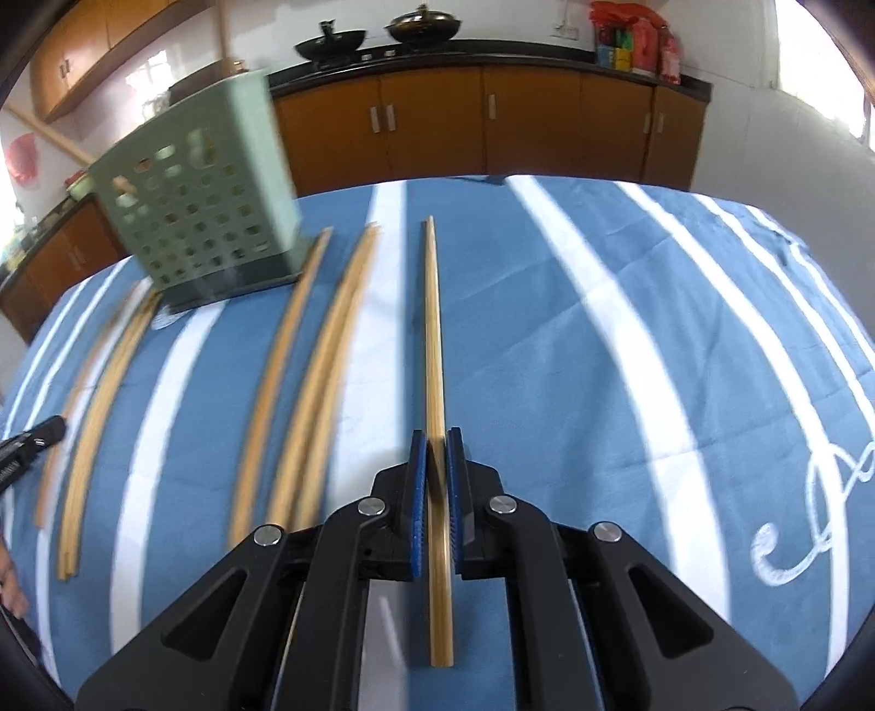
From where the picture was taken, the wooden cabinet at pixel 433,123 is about 1048 mm away.
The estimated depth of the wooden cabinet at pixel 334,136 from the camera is 1030 mm.
